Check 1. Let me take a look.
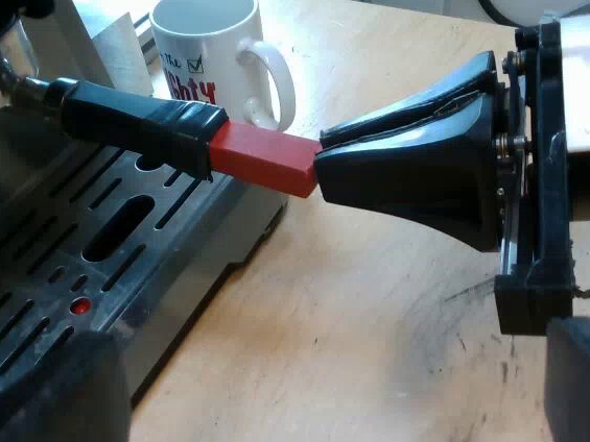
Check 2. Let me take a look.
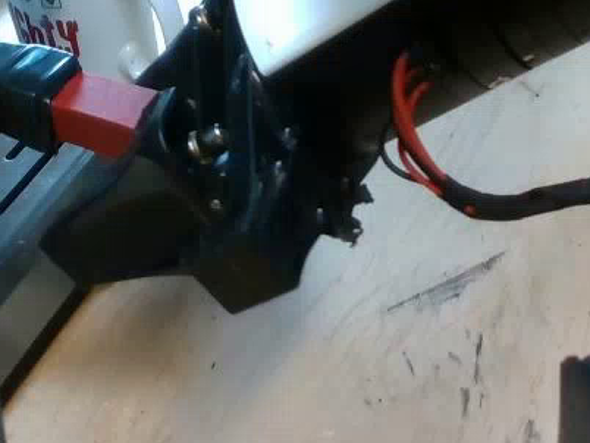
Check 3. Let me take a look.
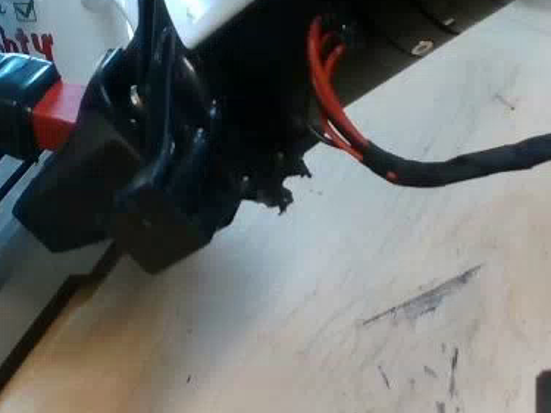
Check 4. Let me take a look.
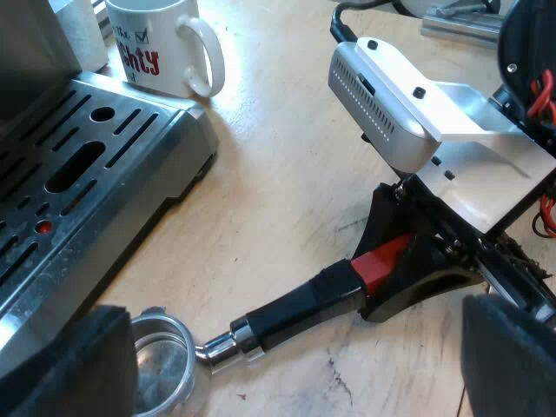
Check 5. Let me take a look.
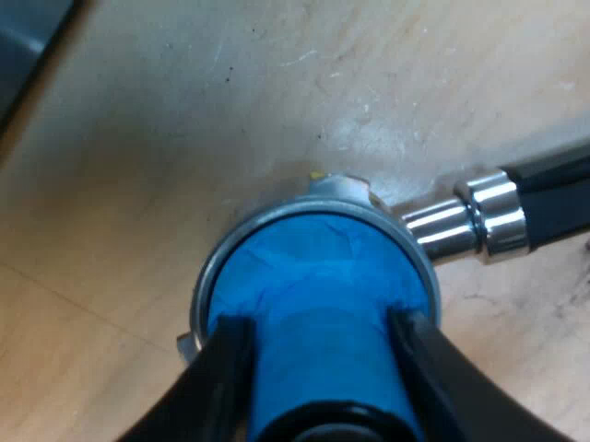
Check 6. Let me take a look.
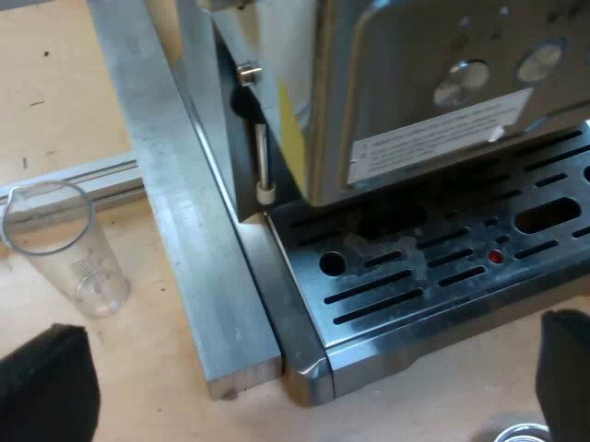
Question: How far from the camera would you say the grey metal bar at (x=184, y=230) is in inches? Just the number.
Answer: 15.9

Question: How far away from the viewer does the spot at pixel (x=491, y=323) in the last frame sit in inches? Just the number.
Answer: 15.7

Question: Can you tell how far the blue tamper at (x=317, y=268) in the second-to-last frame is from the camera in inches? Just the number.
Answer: 4.4

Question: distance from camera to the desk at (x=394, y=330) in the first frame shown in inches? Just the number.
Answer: 14.7

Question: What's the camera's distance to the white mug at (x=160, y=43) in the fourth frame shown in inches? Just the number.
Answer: 18.6

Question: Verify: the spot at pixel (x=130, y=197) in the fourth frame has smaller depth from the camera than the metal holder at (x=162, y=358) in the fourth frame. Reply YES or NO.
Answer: NO.

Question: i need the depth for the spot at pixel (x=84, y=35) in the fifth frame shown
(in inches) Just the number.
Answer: 6.3

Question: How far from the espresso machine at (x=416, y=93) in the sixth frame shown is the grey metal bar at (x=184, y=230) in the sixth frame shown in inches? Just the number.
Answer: 10.5

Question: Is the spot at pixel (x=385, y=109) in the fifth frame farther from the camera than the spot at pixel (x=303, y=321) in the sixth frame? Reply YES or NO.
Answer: NO.

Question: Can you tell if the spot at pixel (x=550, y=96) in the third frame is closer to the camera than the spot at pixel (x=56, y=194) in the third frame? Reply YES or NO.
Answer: NO.

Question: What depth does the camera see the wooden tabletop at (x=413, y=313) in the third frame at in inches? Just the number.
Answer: 16.1

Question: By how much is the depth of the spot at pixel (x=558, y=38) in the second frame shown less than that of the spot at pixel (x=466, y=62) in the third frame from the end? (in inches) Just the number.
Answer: 13.4

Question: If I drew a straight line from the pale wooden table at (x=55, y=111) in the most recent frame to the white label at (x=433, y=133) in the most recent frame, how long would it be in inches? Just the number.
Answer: 17.1

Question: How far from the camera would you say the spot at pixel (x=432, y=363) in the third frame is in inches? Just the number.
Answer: 15.3

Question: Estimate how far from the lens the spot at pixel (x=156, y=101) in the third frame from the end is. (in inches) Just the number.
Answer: 16.9

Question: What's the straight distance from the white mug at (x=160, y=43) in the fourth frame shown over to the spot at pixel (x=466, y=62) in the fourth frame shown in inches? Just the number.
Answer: 12.3

